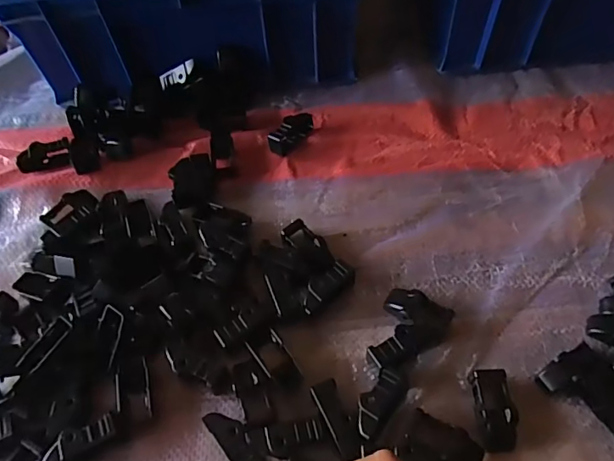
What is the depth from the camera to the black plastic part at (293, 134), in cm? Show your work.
Opposite edges: (270, 149), (311, 114)
Actual size parallel to the image plane ≈ 5.3 cm
Size in the image = √((311 − 270)² + (149 − 114)²) = 54 px
Focal length ≈ 480 px
Depth = focal length × actual size / size in the image = 480 × 5.3 / 54 = 47.1 cm
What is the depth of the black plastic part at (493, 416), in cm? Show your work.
Opposite edges: (489, 369), (502, 452)
Actual size parallel to the image plane ≈ 5.6 cm
Size in the image = √((502 − 489)² + (452 − 369)²) = 84 px
Depth = focal length × actual size / size in the image = 480 × 5.6 / 84 = 32.0 cm
